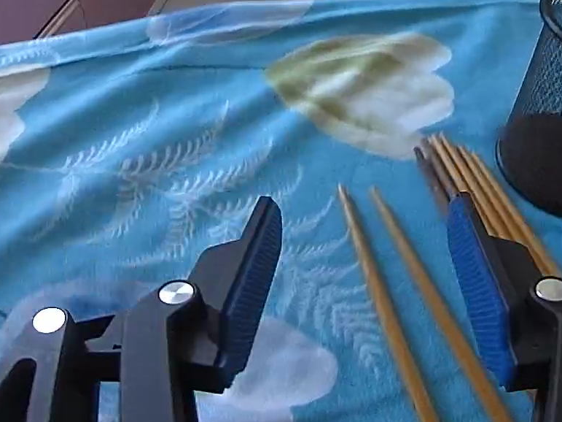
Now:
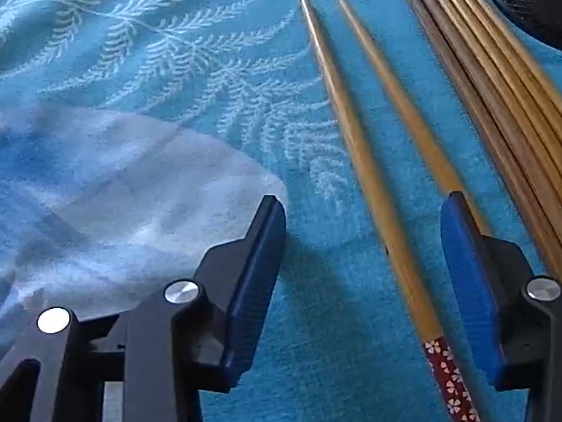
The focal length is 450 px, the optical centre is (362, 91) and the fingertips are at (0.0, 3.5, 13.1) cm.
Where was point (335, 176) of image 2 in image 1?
[373, 348]
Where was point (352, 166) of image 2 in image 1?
[385, 337]
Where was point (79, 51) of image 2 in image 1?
[145, 229]
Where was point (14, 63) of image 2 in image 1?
[84, 232]
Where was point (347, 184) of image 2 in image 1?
[382, 354]
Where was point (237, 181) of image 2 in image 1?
[295, 352]
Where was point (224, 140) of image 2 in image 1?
[283, 319]
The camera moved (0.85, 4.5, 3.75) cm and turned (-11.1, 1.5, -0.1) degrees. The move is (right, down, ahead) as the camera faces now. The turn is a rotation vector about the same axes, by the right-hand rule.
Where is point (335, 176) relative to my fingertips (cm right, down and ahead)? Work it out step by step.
In image 1: (373, 348)
Lens distortion: too large to triangulate
Depth ~ 14.2 cm
Right of the camera = (x - centre x) * depth / focal length = (335 - 362) * 14.2 / 450 = -0.9 cm
Down from the camera = (y - centre y) * depth / focal length = (176 - 91) * 14.2 / 450 = 2.7 cm
From the fingertips = (right, down, depth) - fingertips = (-0.9, 2.7, 14.2) - (0.0, 3.5, 13.1) = (-0.9, -0.8, 1.1) cm
Between the fingers? maybe
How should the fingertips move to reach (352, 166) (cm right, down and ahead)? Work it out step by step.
In image 1: (385, 337)
Lens distortion: too large to triangulate
Depth ~ 14.5 cm
Right of the camera = (x - centre x) * depth / focal length = (352 - 362) * 14.5 / 450 = -0.3 cm
Down from the camera = (y - centre y) * depth / focal length = (166 - 91) * 14.5 / 450 = 2.4 cm
From the fingertips = (right, down, depth) - fingertips = (-0.3, 2.4, 14.5) - (0.0, 3.5, 13.1) = (-0.3, -1.1, 1.4) cm
Between the fingers? no
